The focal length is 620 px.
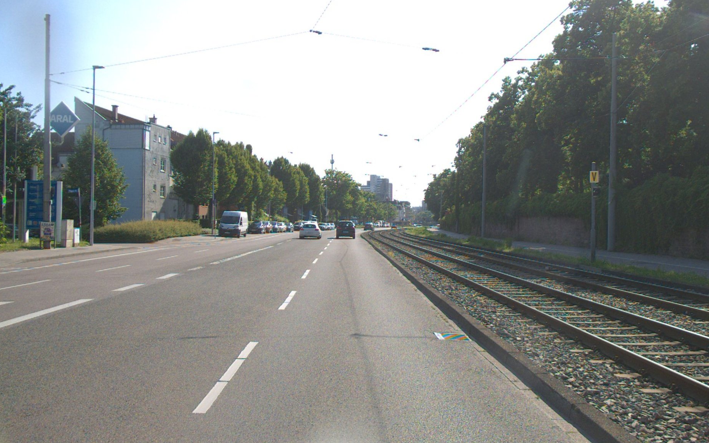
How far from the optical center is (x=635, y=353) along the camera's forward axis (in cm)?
780

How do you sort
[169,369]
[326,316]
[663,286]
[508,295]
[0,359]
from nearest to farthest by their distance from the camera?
[169,369]
[0,359]
[326,316]
[508,295]
[663,286]

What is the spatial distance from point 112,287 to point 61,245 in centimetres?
2095

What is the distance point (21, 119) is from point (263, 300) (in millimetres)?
30986

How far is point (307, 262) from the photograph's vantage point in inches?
920

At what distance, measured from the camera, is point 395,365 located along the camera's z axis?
6.68m

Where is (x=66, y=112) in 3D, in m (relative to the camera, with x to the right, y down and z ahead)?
(-17.30, -6.28, 37.49)

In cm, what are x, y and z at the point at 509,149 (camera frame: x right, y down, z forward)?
(1387, -615, 5495)

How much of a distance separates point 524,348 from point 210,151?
6129 centimetres

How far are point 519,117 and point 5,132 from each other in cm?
3851

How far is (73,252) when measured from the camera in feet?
98.0

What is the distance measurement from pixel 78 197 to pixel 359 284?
40605 millimetres

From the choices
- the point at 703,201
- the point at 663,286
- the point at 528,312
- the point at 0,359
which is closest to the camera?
the point at 0,359

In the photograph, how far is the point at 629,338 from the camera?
29.4 feet

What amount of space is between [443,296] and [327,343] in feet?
16.5

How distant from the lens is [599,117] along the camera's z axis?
1609 inches

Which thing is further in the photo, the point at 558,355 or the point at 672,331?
the point at 672,331

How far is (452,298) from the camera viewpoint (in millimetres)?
12230

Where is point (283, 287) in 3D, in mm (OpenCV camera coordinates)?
(-1658, 1483, 14600)

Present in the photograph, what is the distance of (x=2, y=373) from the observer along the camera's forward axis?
20.7 feet

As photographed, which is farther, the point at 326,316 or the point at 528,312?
the point at 528,312

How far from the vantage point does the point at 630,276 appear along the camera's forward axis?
726 inches

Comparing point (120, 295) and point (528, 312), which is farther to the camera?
point (120, 295)
